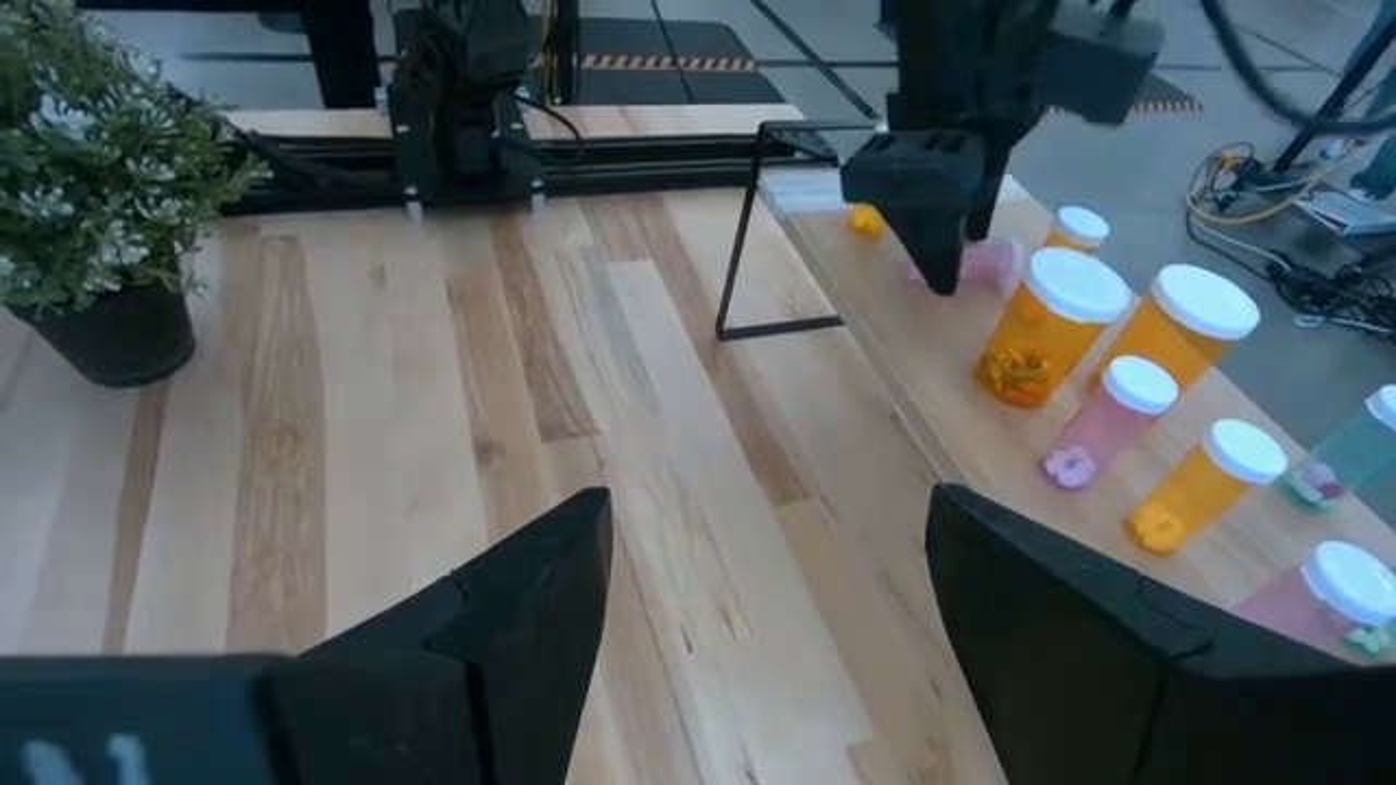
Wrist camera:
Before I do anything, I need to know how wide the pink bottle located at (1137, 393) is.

Somewhere near 0.025 meters.

